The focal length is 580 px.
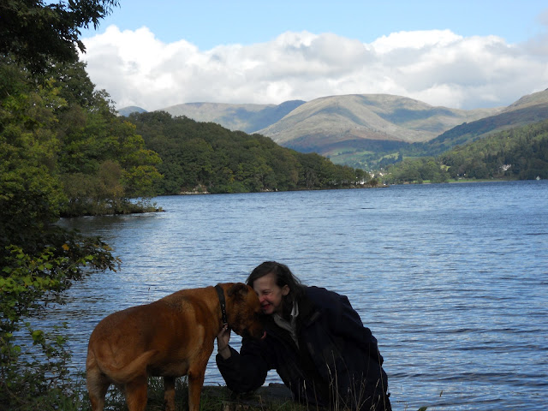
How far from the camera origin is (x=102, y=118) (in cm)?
6369

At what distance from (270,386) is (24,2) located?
23.3 feet

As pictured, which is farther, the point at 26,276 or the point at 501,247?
the point at 501,247

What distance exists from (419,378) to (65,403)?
621 cm

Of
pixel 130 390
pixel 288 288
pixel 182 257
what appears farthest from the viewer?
pixel 182 257

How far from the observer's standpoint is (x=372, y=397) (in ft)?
15.3

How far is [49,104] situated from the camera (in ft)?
159

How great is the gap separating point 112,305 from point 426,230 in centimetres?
2878

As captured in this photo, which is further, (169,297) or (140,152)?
(140,152)

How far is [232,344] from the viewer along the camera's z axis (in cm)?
1127

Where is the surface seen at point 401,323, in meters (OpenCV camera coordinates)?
(2.85, 2.64, 13.07)

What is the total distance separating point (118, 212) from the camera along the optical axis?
206 feet

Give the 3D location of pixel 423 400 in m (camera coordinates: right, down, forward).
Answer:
(2.12, 2.76, 8.28)

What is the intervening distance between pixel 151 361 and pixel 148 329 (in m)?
0.20

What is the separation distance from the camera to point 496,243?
3064 centimetres

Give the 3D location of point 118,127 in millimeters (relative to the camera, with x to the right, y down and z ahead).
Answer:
(-17964, -9056, 67438)

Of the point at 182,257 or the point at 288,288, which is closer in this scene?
the point at 288,288

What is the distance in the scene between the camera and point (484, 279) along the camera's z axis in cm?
1948

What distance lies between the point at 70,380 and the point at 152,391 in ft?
7.08

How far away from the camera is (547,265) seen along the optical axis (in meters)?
22.2

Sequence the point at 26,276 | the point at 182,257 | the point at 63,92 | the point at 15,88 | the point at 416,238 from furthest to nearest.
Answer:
1. the point at 63,92
2. the point at 416,238
3. the point at 182,257
4. the point at 15,88
5. the point at 26,276

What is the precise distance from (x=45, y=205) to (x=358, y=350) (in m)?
5.87

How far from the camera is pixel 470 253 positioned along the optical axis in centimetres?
2708
